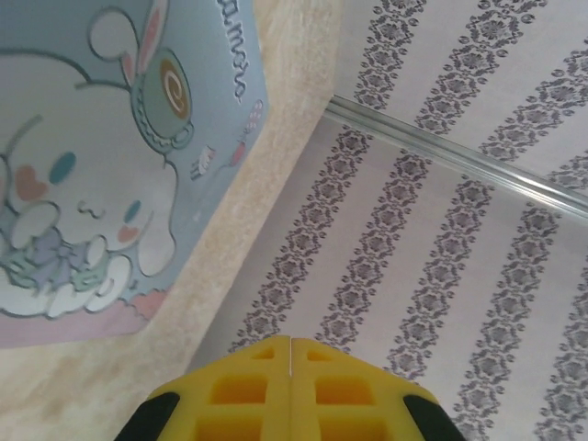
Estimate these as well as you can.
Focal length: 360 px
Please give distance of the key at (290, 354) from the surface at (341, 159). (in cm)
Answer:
71.1 centimetres
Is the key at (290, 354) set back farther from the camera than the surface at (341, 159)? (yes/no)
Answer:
no
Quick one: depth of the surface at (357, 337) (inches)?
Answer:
26.3 inches
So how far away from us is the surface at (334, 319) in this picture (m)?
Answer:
0.678 metres
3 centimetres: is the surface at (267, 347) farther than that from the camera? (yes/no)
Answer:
yes
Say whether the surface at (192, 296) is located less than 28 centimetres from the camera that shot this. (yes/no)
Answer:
no
